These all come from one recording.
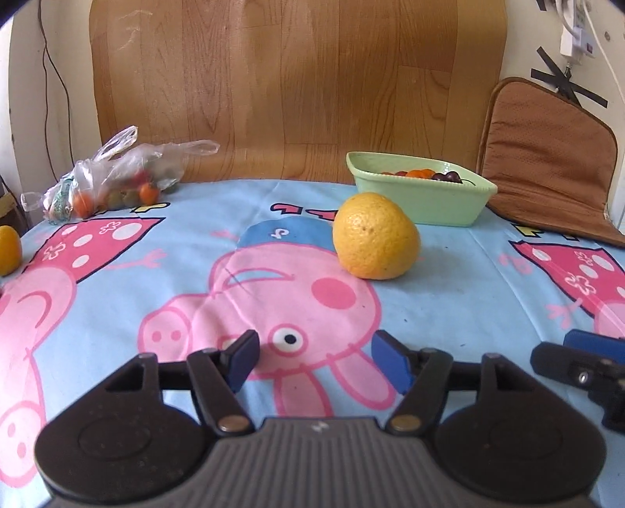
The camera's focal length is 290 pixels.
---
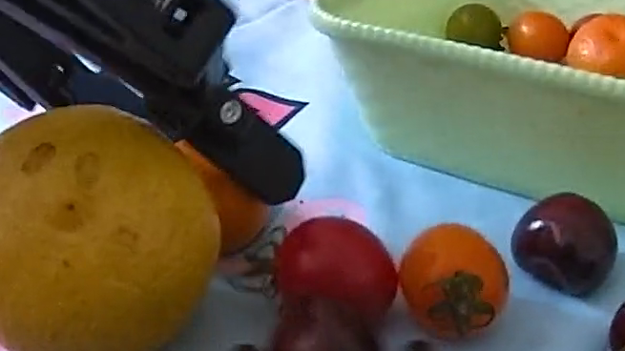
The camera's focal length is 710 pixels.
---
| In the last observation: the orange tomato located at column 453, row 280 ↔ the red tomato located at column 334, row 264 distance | 2.8 cm. |
